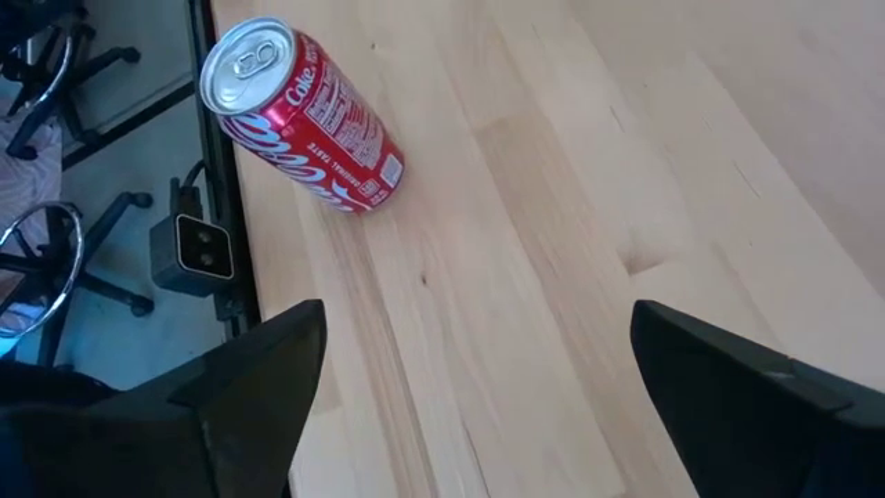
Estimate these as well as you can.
(1) Measure the gap from the fingertips to the red Coca-Cola can @ (284,101).
Solution: ~157 mm
